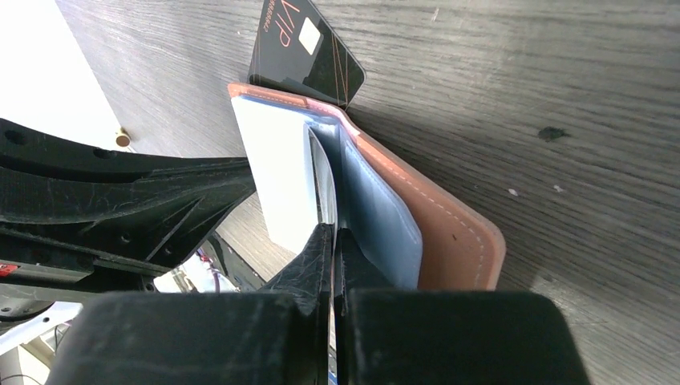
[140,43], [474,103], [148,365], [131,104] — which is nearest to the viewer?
[148,365]

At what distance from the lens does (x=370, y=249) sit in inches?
4.82

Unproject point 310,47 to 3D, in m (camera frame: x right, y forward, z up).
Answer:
(-0.012, 0.129, 0.054)

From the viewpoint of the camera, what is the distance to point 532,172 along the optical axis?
0.089 meters

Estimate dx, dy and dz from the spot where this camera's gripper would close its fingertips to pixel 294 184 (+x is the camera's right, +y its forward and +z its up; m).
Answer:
(-0.019, 0.015, 0.021)

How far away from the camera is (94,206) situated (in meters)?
0.152

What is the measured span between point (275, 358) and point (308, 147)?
0.386 feet

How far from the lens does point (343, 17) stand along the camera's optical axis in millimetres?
110

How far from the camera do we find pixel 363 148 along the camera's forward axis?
12.0 centimetres

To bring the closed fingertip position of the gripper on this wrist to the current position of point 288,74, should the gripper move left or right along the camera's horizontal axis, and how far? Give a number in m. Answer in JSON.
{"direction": "left", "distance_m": 0.020}

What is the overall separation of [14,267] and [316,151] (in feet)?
0.420

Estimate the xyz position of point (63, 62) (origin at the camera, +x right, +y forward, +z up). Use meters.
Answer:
(-0.462, 0.569, 0.217)

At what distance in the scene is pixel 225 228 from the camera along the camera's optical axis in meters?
0.374

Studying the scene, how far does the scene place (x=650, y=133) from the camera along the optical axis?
67 millimetres

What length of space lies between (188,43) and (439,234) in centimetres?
19.4

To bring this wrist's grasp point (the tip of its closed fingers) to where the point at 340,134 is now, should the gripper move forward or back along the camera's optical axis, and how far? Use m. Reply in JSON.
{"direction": "back", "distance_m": 0.020}

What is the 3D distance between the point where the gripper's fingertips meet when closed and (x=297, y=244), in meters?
0.049

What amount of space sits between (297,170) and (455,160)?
0.076 m

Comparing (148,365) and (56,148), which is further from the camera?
(56,148)

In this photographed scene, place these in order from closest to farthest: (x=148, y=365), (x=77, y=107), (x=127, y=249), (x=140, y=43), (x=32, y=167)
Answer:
(x=148, y=365) < (x=32, y=167) < (x=127, y=249) < (x=140, y=43) < (x=77, y=107)

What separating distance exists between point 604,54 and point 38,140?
0.674 ft

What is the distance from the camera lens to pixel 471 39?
0.084 metres

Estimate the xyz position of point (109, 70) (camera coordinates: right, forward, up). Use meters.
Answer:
(-0.288, 0.424, 0.153)

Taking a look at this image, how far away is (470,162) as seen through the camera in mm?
102

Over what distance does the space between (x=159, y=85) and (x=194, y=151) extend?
0.205 ft

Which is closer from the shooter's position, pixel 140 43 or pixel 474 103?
pixel 474 103

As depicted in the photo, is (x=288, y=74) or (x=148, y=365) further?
(x=288, y=74)
